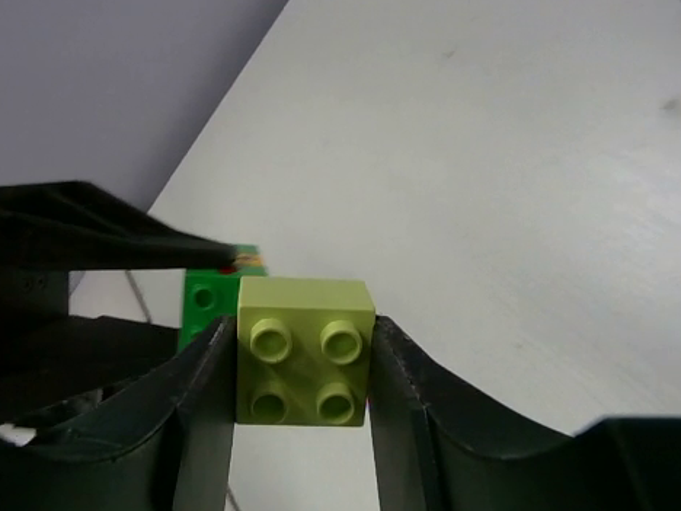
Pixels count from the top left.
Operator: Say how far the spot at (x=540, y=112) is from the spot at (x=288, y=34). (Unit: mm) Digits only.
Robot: 361
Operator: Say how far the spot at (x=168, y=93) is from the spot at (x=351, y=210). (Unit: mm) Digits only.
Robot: 358
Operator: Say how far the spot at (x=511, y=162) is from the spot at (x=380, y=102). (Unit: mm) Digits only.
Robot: 158
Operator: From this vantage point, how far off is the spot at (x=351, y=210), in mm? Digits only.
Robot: 517
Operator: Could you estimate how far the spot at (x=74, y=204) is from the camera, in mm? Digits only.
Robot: 211
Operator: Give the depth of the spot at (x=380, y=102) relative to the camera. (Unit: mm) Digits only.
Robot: 537
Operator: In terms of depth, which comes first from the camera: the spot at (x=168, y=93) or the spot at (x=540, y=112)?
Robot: spot at (x=540, y=112)
